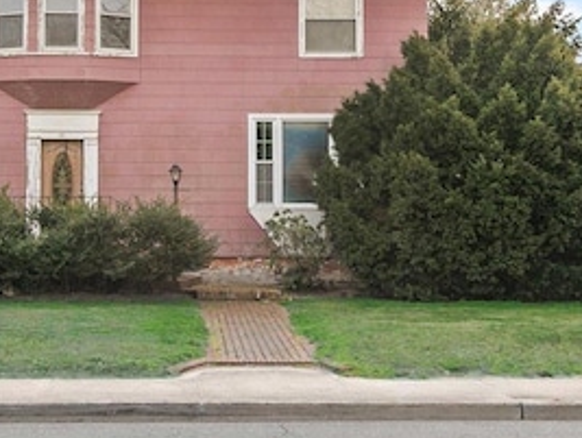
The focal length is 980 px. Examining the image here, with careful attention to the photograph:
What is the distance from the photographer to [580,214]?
15656 millimetres

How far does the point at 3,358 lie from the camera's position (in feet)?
33.0

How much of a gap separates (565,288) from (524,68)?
141 inches

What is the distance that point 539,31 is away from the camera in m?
17.3

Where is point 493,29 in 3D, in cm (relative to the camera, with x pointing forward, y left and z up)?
(1726, -350, 330)

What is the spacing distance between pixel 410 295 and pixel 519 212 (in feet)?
6.81

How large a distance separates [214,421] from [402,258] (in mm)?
7527

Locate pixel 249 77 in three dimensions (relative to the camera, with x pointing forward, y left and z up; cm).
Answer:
(1798, 76, 261)

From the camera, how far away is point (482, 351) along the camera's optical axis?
11084mm

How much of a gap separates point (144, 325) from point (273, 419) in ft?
13.1

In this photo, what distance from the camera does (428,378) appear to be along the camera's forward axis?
1010 cm

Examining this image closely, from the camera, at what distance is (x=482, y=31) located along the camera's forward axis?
56.4ft

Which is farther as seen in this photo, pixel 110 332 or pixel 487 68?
pixel 487 68

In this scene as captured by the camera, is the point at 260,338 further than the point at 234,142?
No

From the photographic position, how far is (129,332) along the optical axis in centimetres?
1166

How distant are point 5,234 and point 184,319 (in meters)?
3.39

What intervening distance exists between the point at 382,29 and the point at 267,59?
224 cm

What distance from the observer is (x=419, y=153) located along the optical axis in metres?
15.3

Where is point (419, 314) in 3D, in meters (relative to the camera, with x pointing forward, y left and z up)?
(13.87, -1.73, -1.29)

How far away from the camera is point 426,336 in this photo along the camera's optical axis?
11869 mm
